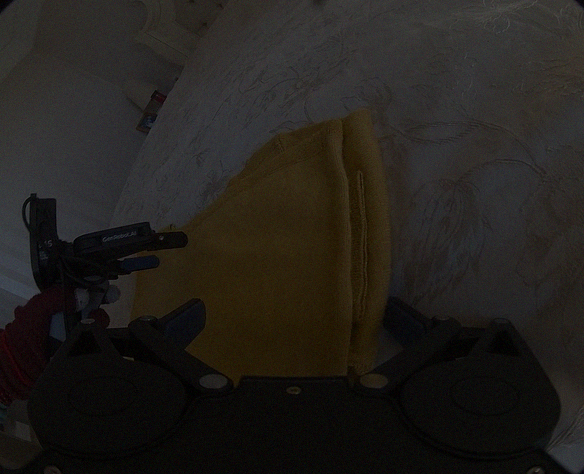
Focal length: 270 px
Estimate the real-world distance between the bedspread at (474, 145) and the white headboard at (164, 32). Approximately 185.3 centimeters.
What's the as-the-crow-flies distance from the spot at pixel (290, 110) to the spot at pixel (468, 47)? Approximately 16.4 centimeters.
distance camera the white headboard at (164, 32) Approximately 115.7 centimeters.
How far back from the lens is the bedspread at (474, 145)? Approximately 10.2 centimeters.
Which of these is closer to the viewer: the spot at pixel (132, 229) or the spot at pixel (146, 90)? The spot at pixel (132, 229).
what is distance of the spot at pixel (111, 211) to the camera Approximately 147.9 centimeters.
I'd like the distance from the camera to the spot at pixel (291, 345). Approximately 14.6 centimeters.
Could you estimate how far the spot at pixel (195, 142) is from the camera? Approximately 45.3 centimeters.
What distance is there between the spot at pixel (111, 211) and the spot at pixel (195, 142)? Approximately 145.0 centimeters.
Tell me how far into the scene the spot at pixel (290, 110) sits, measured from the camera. Approximately 22.9 centimeters.
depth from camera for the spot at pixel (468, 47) Approximately 10.8 centimeters.
